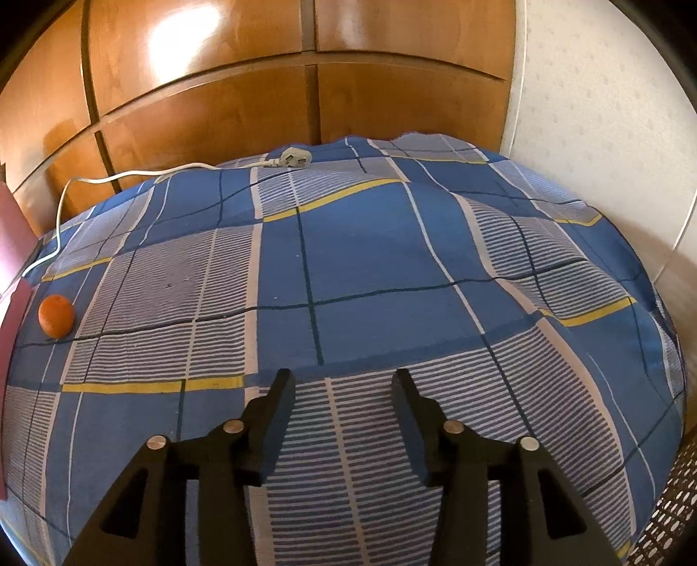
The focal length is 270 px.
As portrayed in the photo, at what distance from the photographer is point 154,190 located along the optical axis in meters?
0.286

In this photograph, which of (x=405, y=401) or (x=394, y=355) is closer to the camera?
(x=405, y=401)

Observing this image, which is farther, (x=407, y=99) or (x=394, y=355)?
(x=407, y=99)

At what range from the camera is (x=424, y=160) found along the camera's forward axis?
0.327 meters

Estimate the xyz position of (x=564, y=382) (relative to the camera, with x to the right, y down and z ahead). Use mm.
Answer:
(119, 42, 102)

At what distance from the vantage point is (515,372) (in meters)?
0.122

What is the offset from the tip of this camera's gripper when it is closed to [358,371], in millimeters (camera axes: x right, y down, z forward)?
(7, -3, 1)

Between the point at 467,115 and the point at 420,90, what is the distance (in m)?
0.111

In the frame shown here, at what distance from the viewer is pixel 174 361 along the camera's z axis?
0.436 ft

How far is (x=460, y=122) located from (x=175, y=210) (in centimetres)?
49.8

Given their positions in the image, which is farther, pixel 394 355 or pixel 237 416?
pixel 394 355

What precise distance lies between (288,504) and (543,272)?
222mm

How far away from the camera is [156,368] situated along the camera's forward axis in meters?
0.129

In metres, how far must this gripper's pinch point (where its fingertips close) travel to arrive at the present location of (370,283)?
0.068

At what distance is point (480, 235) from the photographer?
0.604 feet

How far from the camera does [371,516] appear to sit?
0.268 ft

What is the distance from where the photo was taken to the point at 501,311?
0.494ft

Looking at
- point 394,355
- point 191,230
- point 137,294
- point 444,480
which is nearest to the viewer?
point 444,480

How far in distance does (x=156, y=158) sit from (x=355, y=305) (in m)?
0.445

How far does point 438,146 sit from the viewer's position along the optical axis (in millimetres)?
369

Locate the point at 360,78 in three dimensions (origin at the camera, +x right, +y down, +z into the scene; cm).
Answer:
(2.8, -35.9, 31.3)

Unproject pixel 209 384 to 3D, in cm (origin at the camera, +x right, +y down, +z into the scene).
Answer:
(-7.0, 4.2, 12.5)

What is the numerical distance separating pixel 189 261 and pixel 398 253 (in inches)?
6.59

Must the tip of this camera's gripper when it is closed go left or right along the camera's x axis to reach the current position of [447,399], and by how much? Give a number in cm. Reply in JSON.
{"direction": "right", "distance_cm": 5.0}

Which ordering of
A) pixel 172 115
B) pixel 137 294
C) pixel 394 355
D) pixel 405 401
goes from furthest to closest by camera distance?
pixel 172 115, pixel 137 294, pixel 394 355, pixel 405 401

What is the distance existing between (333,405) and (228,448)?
0.061 metres

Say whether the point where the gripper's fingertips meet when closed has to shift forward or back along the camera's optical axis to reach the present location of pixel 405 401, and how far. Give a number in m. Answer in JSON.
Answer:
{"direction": "back", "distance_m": 0.037}
